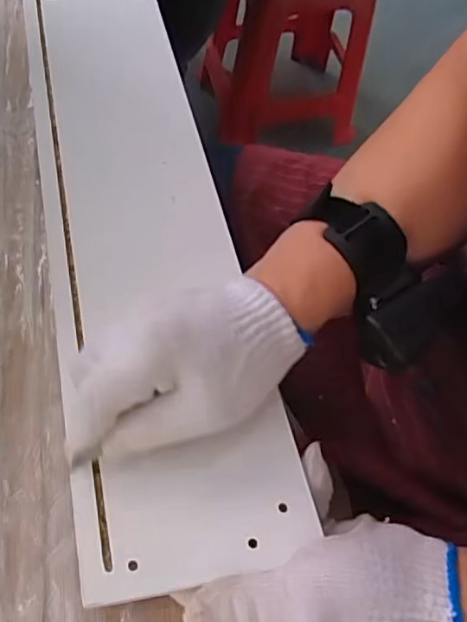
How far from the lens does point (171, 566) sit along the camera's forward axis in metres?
0.296

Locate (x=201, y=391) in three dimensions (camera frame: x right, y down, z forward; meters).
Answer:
(-0.018, 0.041, 0.290)

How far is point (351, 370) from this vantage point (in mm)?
495

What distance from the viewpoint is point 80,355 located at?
303mm

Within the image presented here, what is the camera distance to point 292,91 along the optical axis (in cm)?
210.9

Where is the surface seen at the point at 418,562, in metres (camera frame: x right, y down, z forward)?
(0.087, 0.122, 0.294)

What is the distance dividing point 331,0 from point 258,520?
56.74 inches

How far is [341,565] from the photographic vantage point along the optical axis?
0.281 meters

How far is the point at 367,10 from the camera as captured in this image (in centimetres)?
150.4

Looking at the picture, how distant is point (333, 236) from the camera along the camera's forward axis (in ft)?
1.082

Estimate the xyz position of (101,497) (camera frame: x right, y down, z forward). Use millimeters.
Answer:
(-75, 105, 313)

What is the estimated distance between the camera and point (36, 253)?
0.424m

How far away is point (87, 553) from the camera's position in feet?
0.961

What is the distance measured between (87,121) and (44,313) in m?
0.176
